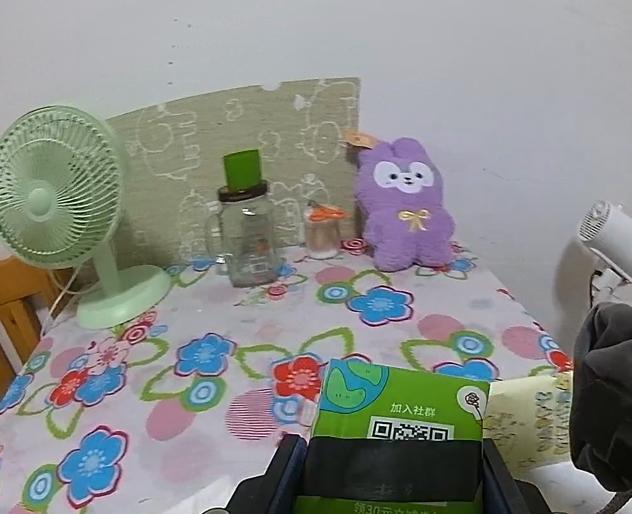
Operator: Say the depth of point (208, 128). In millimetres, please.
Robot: ~610 mm
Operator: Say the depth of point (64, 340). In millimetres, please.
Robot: ~497 mm
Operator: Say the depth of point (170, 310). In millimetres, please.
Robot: ~530 mm
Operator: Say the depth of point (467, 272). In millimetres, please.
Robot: ~541 mm
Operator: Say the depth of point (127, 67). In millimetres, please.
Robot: ~550 mm
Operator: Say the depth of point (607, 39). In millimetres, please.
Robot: ~548 mm
